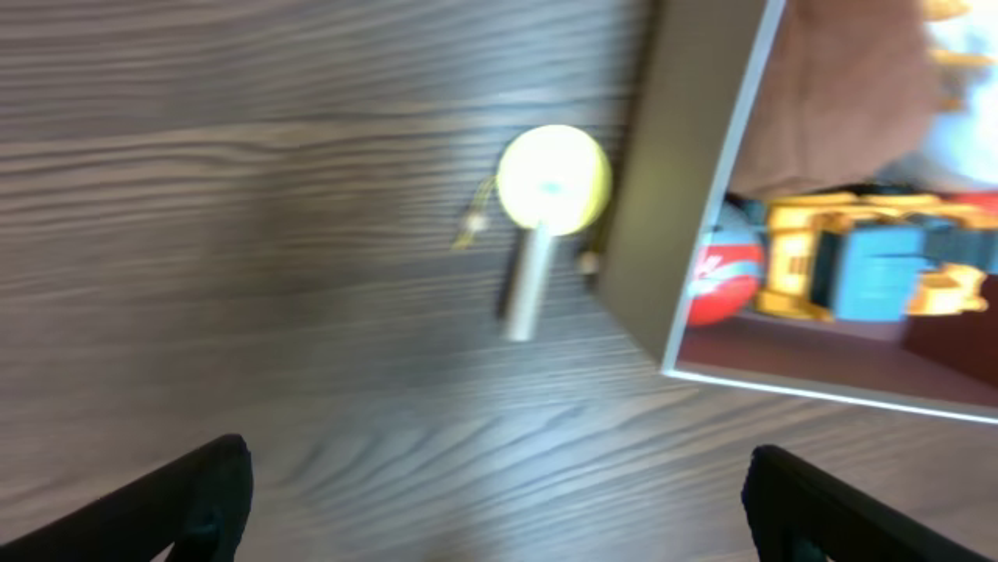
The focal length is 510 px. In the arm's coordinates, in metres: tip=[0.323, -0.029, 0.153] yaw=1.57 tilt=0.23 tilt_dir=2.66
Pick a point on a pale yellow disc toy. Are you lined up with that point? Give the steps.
Pale yellow disc toy: at (552, 177)
Going straight down, the gripper lands at: (465, 269)
Error right in the picture ≈ 0.040 m
Error up in the picture ≈ 0.044 m
Picture right, in the arm's axes = (cos(yaw), sin(yaw)) = (cos(1.57), sin(1.57)) = (0.001, 1.000)
Picture up, in the arm's axes = (-sin(yaw), cos(yaw)) = (-1.000, 0.001)
Move = error right * picture right + error up * picture up = 0.040 * (0.001, 1.000) + 0.044 * (-1.000, 0.001) = (-0.044, 0.040) m
Target = tip + move = (0.323, -0.029) + (-0.044, 0.040) = (0.279, 0.011) m
Length of the move = sqrt((-0.044)^2 + 0.040^2) = 0.059 m
Lined up (within 0.02 m)? 0.059 >= 0.02, so no
